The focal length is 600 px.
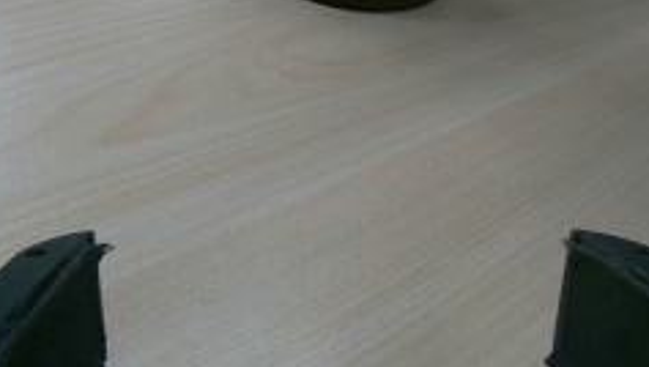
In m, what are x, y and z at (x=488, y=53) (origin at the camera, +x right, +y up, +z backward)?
(0.074, 0.059, -0.279)

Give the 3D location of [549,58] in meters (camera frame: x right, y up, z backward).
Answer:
(0.103, 0.057, -0.286)

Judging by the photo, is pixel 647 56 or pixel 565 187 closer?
pixel 565 187

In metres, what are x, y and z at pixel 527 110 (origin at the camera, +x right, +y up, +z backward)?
(0.082, 0.029, -0.251)

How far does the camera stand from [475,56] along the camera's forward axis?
274mm

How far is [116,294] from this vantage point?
0.497ft

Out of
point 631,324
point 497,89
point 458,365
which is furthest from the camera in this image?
point 497,89

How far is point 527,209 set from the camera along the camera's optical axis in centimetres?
20.7

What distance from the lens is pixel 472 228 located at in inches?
7.70

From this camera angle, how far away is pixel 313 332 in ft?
0.510

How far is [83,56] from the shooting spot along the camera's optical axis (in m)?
0.220

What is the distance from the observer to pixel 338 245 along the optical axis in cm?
17.9

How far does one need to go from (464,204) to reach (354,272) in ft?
0.171

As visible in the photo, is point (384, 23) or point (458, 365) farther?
point (384, 23)

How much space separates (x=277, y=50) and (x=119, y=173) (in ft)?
0.311

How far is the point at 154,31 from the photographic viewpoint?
0.241 meters

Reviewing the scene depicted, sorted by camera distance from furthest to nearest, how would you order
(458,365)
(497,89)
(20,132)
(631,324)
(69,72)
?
(497,89) → (69,72) → (20,132) → (458,365) → (631,324)

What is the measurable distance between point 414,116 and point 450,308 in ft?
0.287

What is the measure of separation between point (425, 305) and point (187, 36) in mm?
146

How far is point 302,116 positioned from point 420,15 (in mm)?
106

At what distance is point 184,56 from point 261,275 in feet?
0.352

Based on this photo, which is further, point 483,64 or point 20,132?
point 483,64

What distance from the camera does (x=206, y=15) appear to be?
257mm
